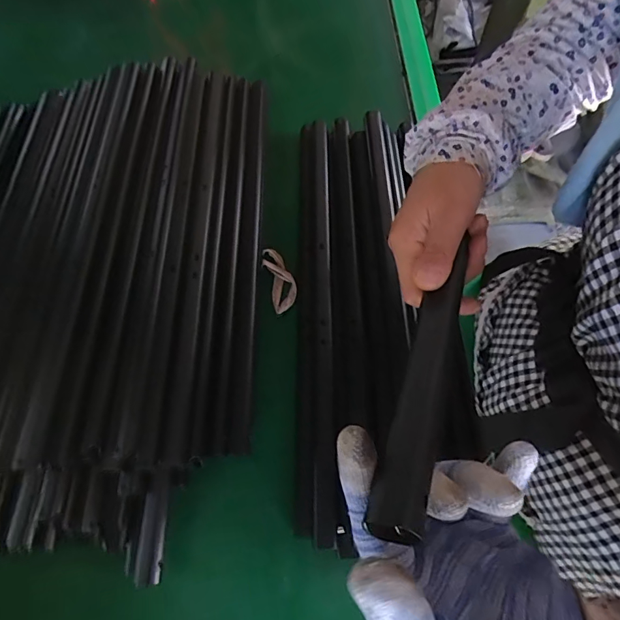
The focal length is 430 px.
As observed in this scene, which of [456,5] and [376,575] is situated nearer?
[376,575]

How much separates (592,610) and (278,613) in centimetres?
28.5

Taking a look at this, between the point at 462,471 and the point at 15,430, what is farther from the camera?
the point at 15,430

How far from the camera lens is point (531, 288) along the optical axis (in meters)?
0.37

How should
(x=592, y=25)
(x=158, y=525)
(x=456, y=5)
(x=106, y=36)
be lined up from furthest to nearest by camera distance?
1. (x=456, y=5)
2. (x=106, y=36)
3. (x=158, y=525)
4. (x=592, y=25)

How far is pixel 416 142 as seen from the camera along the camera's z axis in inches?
12.49

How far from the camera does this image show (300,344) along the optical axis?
478 millimetres

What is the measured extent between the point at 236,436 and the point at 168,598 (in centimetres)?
15.5

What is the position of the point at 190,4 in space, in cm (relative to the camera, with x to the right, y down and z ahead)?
(-26.7, -68.6, 95.7)

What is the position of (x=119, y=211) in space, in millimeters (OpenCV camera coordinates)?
(-221, -115, 496)

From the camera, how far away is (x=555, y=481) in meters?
0.32

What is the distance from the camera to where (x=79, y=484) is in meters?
0.39

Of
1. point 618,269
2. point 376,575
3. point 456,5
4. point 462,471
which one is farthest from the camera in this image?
point 456,5

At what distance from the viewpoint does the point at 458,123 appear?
0.934ft

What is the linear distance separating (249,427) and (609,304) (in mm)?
324

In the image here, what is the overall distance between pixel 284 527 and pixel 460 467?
0.26m

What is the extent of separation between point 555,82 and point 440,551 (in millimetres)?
313

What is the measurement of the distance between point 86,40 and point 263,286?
2.711ft

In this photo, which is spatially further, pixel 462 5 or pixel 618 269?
pixel 462 5

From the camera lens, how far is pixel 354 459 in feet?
0.61

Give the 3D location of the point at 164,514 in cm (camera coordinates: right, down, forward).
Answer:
(-13.1, 18.4, 38.4)

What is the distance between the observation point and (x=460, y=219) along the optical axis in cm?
27.8

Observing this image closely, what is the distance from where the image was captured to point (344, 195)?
0.53 m
